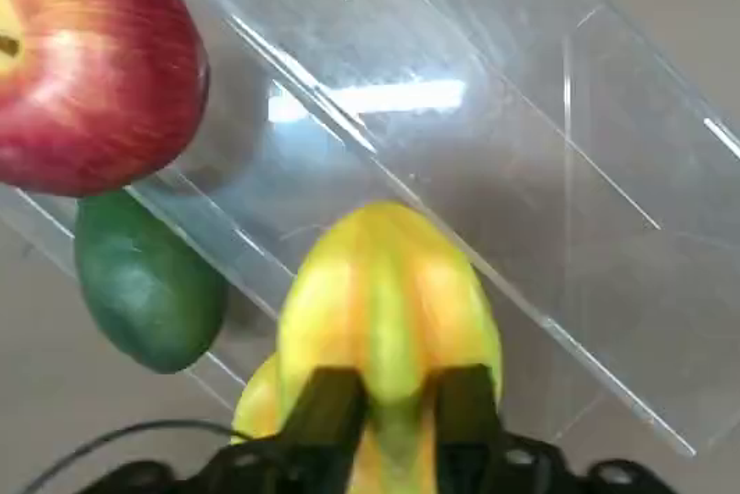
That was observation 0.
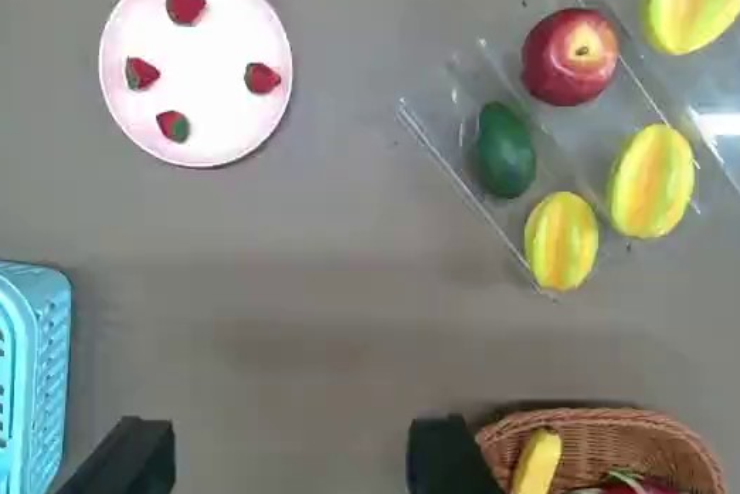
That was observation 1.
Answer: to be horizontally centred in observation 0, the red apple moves right.
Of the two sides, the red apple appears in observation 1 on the right.
